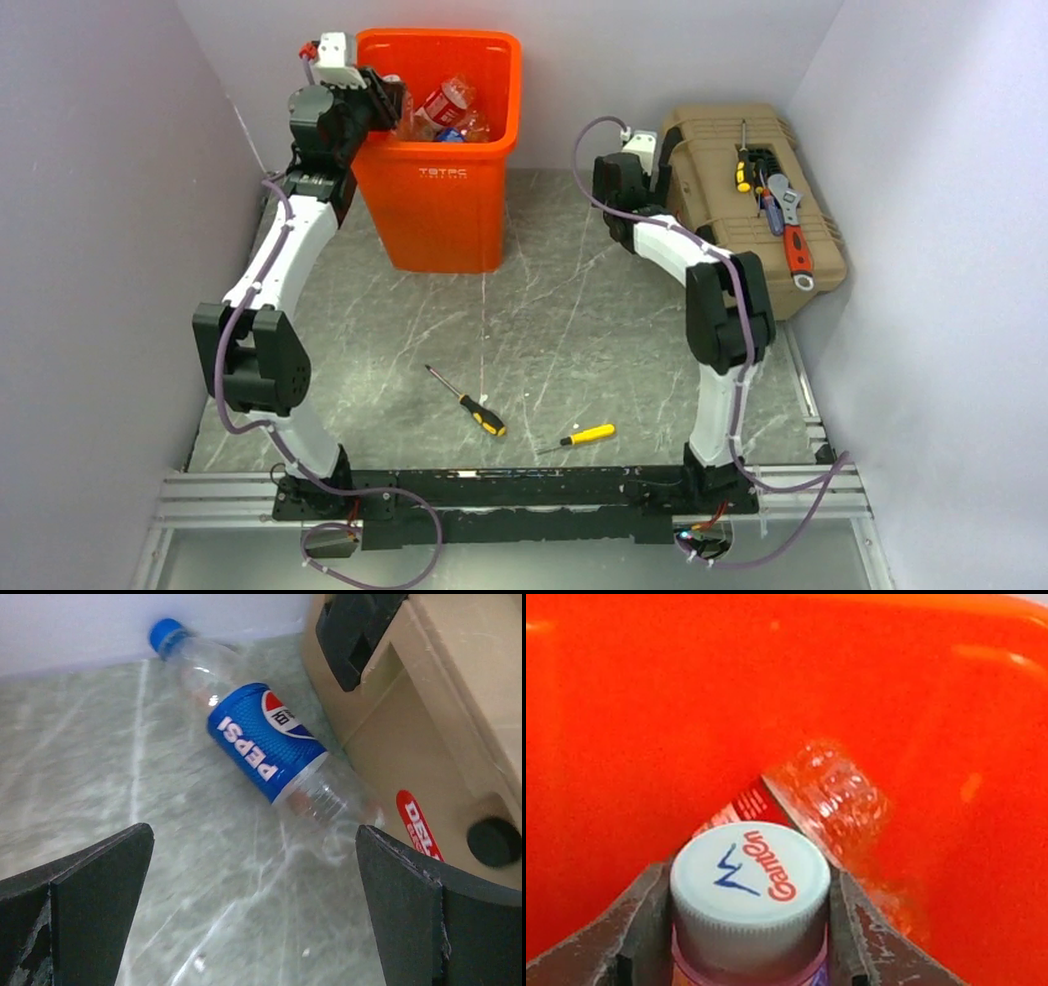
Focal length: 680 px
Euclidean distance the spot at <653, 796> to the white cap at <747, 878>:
204 mm
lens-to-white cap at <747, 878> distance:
127 mm
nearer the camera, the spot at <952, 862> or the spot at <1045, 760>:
The spot at <1045, 760>
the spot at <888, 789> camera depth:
358 mm
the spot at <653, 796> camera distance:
323 mm
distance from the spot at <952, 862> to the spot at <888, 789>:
58 mm
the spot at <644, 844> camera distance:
339 mm
